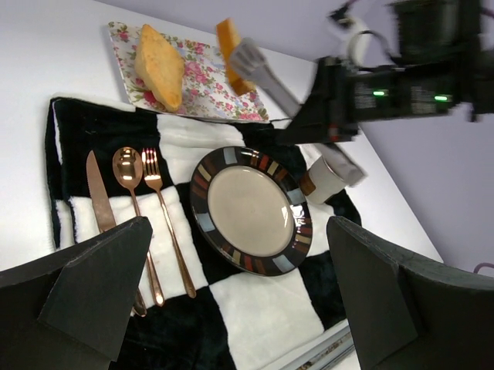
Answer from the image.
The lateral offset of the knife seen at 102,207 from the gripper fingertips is 169 millimeters to the left.
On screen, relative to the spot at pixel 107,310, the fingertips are higher.
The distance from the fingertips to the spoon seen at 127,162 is 291 millimeters.
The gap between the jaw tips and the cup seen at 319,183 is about 421 millimeters.
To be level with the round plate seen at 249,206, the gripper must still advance 203 millimeters.
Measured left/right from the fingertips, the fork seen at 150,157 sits 134 millimeters to the left.
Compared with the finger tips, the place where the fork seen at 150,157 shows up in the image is higher.
